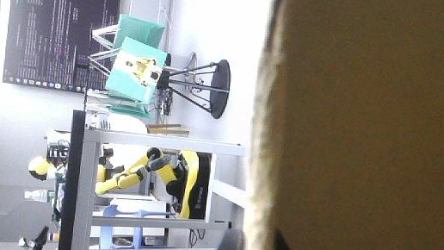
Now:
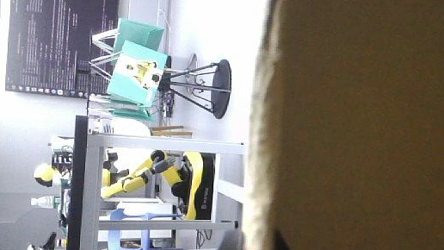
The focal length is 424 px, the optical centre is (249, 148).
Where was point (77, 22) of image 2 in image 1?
[77, 17]
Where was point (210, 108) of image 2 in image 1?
[208, 107]
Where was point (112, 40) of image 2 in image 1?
[112, 35]
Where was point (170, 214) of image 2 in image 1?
[164, 212]
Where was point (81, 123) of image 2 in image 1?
[78, 118]
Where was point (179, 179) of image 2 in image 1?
[174, 178]
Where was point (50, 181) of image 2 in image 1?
[44, 174]
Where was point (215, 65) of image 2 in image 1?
[215, 65]
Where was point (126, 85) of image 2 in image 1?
[124, 82]
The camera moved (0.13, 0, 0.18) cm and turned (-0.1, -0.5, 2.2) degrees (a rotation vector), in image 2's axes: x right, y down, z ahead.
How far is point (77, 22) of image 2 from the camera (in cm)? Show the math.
Match in image 1: (77, 17)
Lens distortion: small
With the camera's turn undone = (77, 17) rotated by (0.1, 0.5, -2.2) degrees = (76, 23)
Shift in x = 76 - 77 = -1 px, too small to triangulate
Depth by eye ~ 490.3 cm
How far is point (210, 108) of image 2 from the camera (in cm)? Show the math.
Match in image 1: (208, 107)
Lens distortion: small
With the camera's turn undone = (208, 107) rotated by (0.1, 0.5, -2.2) degrees = (210, 108)
Shift in x = 210 - 210 = 0 px, too small to triangulate
Depth by eye ~ 355.7 cm
